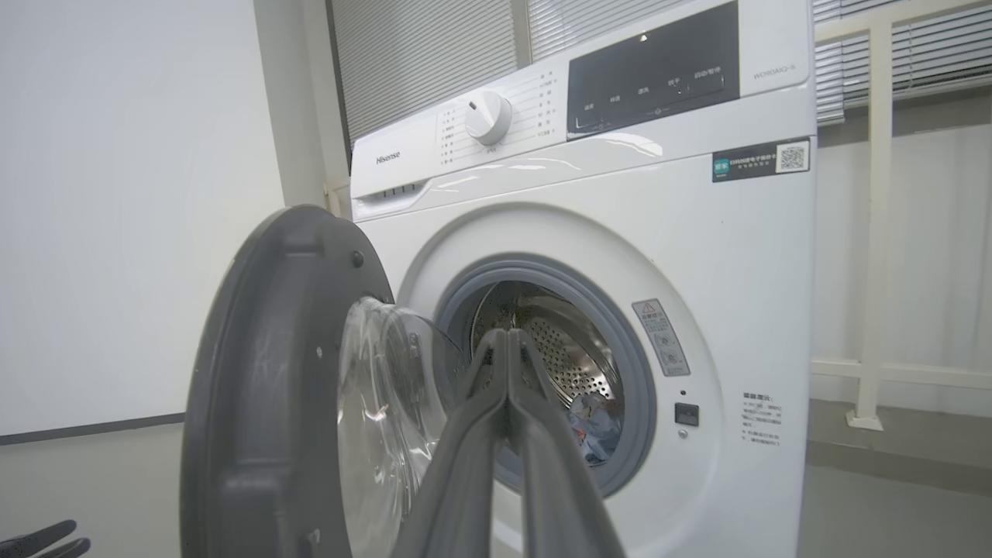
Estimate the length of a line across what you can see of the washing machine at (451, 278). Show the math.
True size ≈ 40.7 cm
Opposite edges: (226, 279), (812, 278)
Size in pixels = √((812 - 226)² + (279 - 278)²) = 586 px
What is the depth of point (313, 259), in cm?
25.9
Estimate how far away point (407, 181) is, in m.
0.51
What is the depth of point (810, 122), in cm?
26.4
